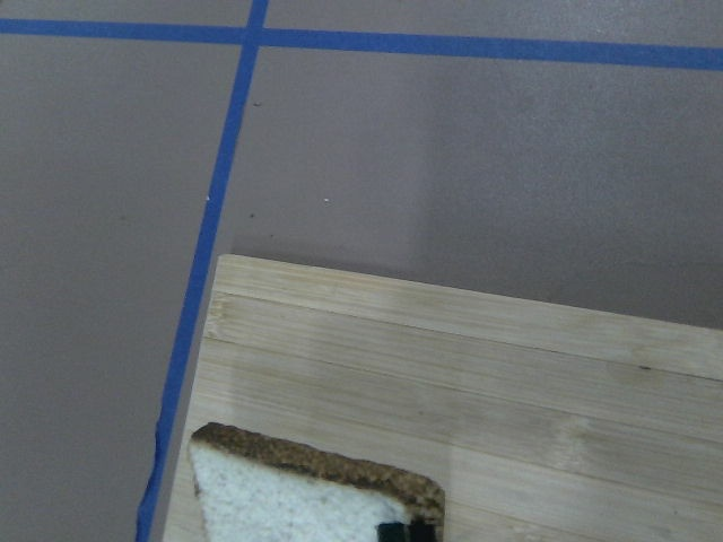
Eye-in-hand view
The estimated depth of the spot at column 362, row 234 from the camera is 26.1 cm.
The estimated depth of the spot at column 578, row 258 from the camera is 23.4 cm.
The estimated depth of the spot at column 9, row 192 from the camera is 32.4 cm.
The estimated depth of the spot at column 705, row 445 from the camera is 19.7 cm.
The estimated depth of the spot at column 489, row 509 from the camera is 21.3 cm.
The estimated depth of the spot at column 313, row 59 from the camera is 28.2 cm.
